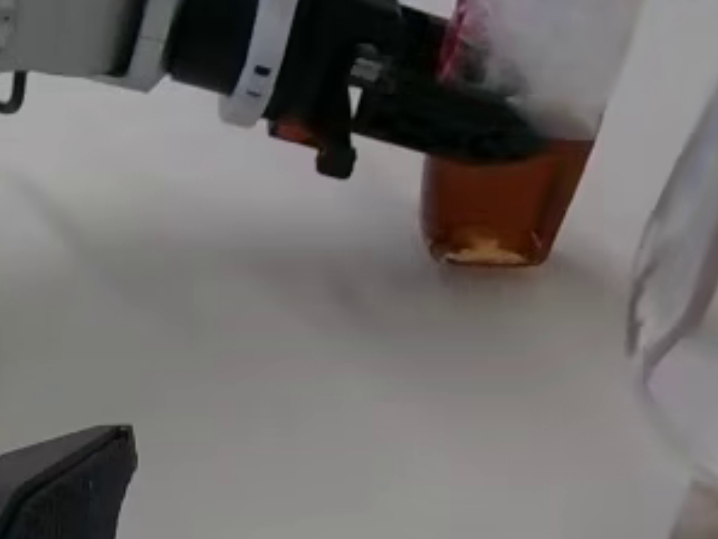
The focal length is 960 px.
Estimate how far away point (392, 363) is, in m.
0.34
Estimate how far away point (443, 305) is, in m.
0.38
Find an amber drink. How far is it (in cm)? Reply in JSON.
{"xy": [501, 201], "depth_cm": 38.7}
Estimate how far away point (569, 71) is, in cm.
35.2
